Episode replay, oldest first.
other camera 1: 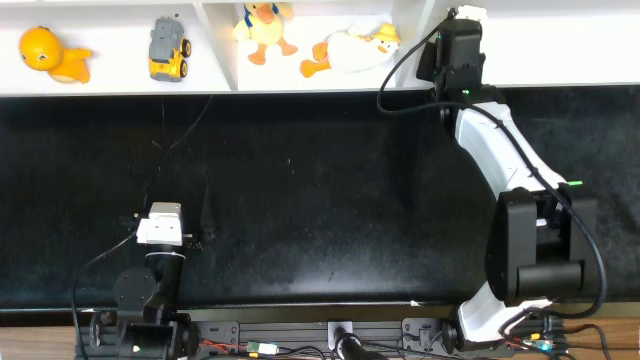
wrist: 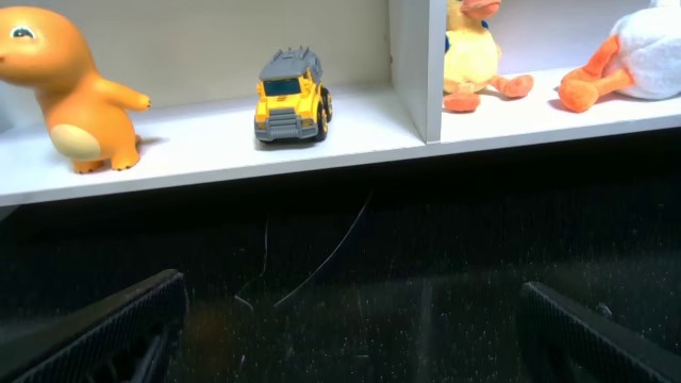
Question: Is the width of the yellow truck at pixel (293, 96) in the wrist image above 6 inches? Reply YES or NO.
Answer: NO.

